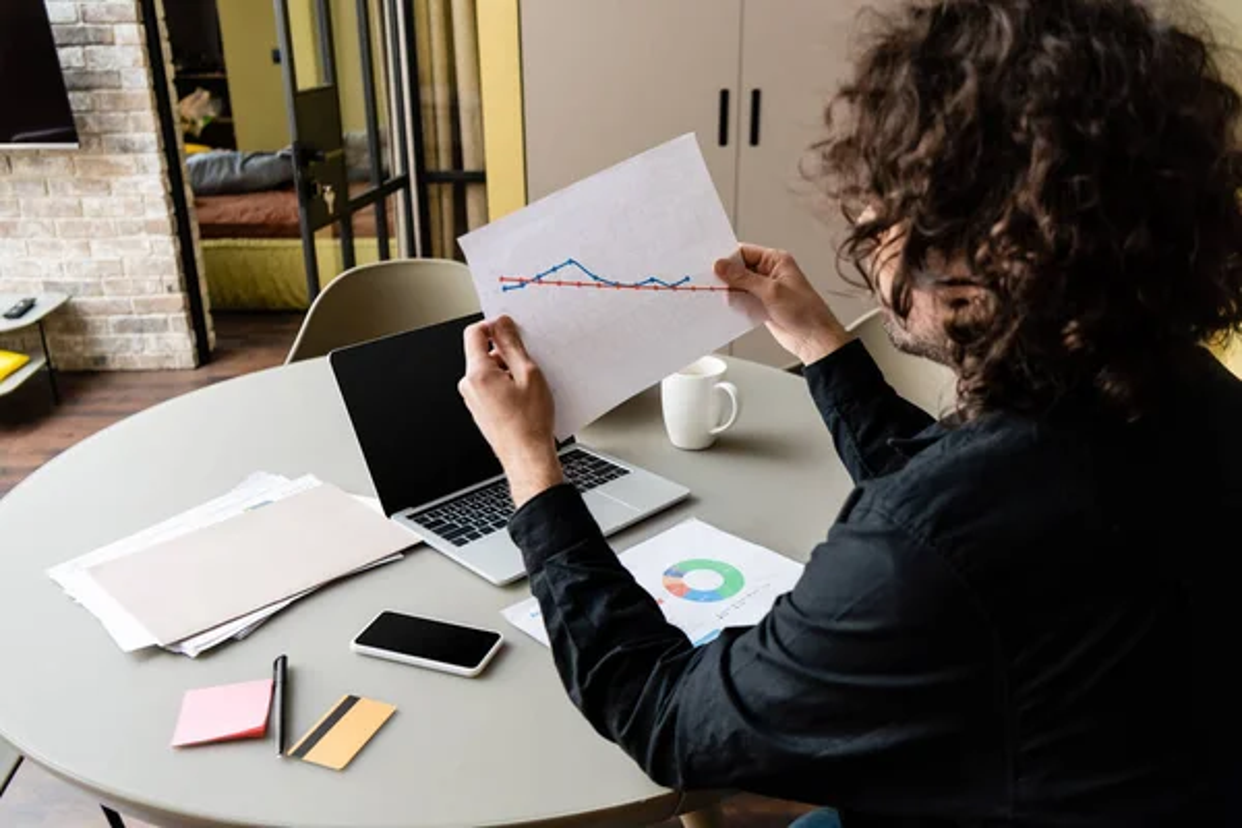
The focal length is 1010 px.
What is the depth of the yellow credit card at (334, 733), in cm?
85.8
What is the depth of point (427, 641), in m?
0.95
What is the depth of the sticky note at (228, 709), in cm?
87.6
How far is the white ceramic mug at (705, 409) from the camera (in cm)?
135.5
